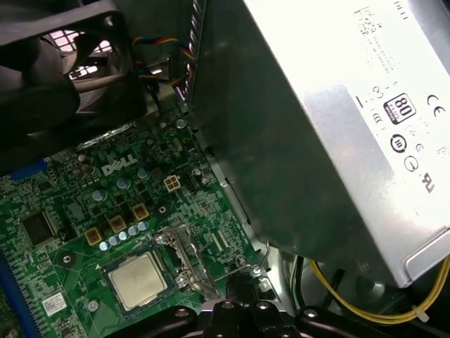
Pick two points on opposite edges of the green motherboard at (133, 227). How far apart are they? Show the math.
True size: about 15.9 cm
Endpoints: (17, 283), (220, 186)
Apparent size = sqrt((220 - 17)^2 + (283 - 186)^2) = 225 px
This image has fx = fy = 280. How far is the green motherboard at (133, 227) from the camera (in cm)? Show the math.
Depth = focal length * true size / apparent size = 280 * 15.9 / 225 = 19.8 cm
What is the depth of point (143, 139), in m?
0.222
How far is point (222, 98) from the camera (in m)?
0.157
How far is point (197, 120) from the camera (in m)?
0.236
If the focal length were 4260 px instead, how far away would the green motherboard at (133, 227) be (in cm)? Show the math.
Depth = focal length * true size / apparent size = 4260 * 15.9 / 225 = 301.0 cm
